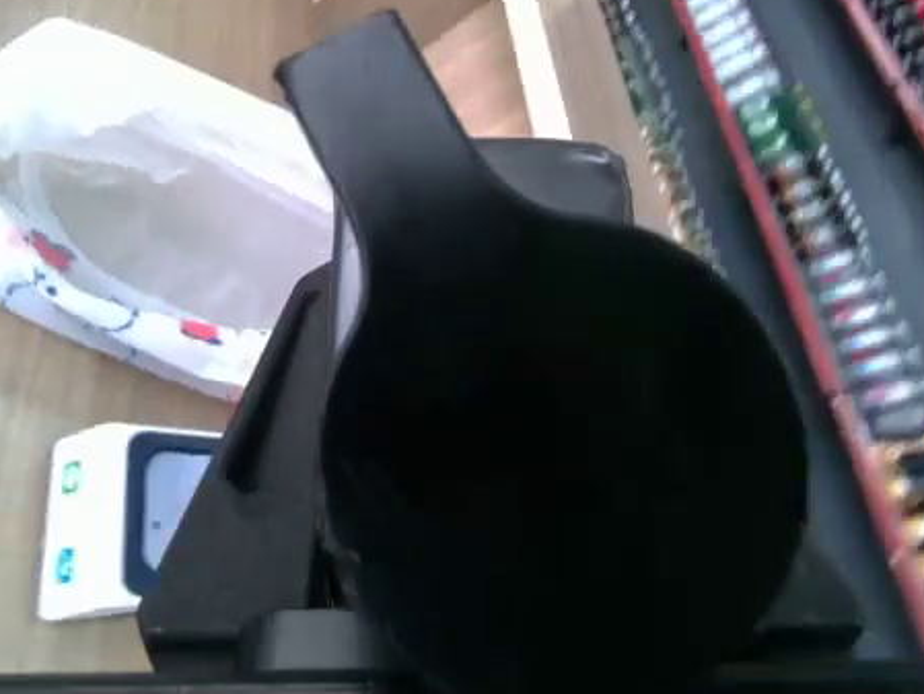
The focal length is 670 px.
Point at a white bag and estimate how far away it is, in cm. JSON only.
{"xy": [132, 192], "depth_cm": 48.3}
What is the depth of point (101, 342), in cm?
40.7
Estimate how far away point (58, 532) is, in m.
0.337
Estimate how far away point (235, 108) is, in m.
0.437
